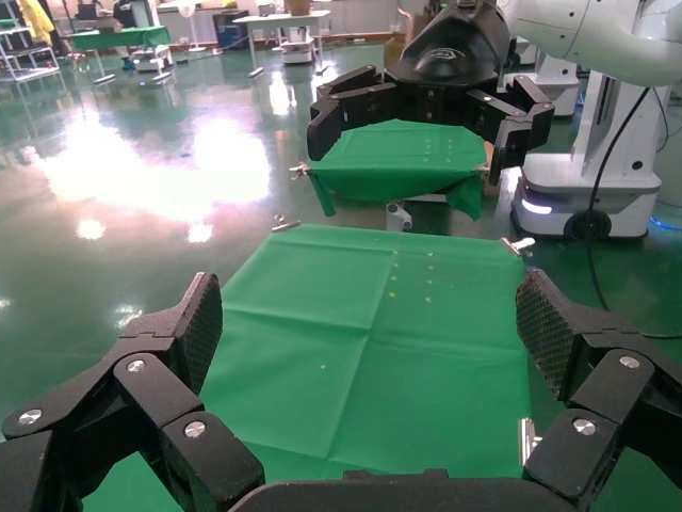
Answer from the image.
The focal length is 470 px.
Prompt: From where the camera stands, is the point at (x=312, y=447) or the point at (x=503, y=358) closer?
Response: the point at (x=312, y=447)

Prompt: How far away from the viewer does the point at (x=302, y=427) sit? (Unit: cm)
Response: around 65.7 cm

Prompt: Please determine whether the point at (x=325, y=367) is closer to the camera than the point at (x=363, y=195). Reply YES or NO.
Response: YES

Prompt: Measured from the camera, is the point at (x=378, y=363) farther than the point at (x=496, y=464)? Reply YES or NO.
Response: YES

